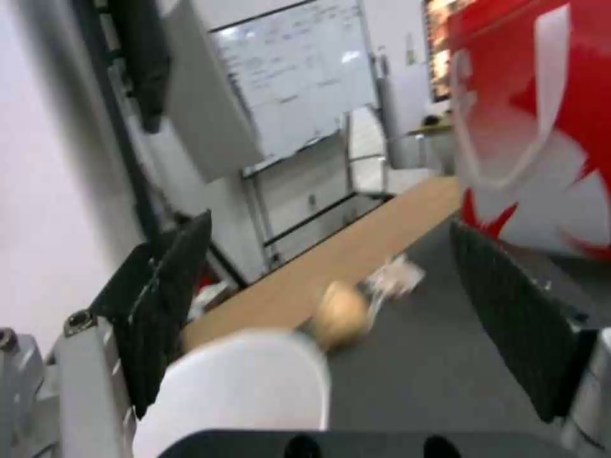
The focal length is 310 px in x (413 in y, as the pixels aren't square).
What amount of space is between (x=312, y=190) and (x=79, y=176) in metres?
2.770

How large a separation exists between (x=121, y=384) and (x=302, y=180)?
10.521 feet

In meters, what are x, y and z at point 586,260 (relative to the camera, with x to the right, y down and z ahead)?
(0.367, 0.032, 0.399)

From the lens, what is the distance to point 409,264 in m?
0.530

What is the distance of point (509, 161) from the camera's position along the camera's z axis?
0.423 meters

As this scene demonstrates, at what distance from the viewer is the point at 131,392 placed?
78 mm

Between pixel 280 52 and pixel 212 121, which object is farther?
pixel 280 52

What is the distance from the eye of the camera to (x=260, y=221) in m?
3.083

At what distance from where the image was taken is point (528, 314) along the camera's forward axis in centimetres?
8.1

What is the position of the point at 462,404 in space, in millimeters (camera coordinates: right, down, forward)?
(150, 126, 292)

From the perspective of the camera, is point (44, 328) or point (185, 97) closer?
point (44, 328)

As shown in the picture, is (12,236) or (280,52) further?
(280,52)

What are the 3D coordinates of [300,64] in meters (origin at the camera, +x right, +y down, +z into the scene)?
(-0.050, -1.184, 2.961)

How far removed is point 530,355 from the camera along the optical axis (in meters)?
0.081

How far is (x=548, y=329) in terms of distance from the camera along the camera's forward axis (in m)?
0.075

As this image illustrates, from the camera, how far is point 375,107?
9.802 feet

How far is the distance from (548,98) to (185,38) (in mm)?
1604

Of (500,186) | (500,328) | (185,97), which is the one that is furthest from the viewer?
(185,97)

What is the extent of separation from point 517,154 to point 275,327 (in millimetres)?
411

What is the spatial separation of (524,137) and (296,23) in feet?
9.468

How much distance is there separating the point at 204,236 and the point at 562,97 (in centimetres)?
40.9

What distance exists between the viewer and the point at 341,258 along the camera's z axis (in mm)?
682

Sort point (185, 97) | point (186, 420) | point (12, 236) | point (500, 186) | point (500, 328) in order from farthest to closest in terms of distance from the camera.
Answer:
point (185, 97)
point (12, 236)
point (500, 186)
point (186, 420)
point (500, 328)
